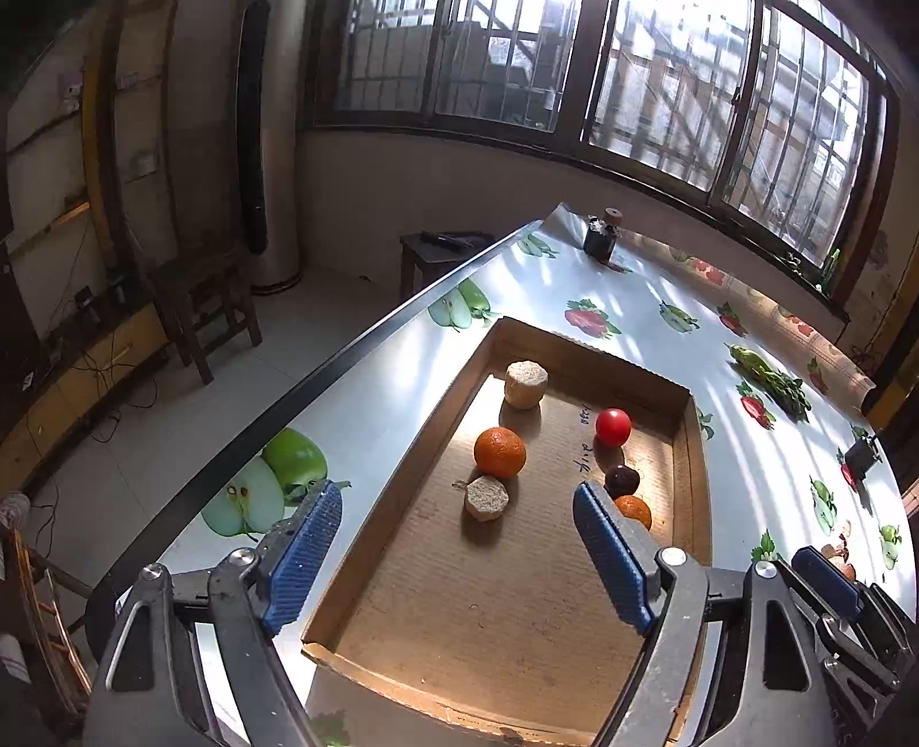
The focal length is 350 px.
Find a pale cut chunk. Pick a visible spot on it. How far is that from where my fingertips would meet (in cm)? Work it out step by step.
Where the fingertips would meet: pixel (457, 479), depth ≈ 13.1 cm
Pale cut chunk: pixel (486, 496), depth ≈ 20.5 cm
Forward = object depth - fingertip depth = 20.5 - 13.1 = 7.4 cm
Right of the fingertips ≈ 1.7 cm
Down from the fingertips ≈ 3.1 cm
Distance = sqrt(forward^2 + right^2 + down^2) = sqrt(7.4^2 + 1.7^2 + 3.1^2) = 8.2 cm
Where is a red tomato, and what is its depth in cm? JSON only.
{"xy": [614, 426], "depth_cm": 25.1}
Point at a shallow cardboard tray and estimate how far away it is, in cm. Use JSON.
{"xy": [489, 628], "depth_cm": 16.2}
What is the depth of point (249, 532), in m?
0.171
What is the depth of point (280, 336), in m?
1.412
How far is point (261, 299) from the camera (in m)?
1.598
